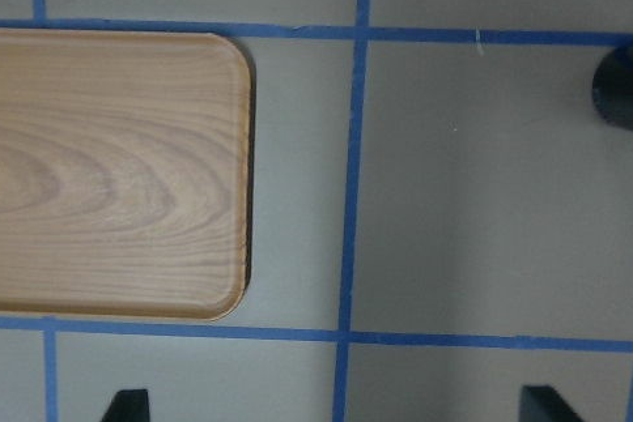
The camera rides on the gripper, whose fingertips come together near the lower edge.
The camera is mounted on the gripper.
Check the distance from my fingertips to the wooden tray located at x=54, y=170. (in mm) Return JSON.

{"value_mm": 376}

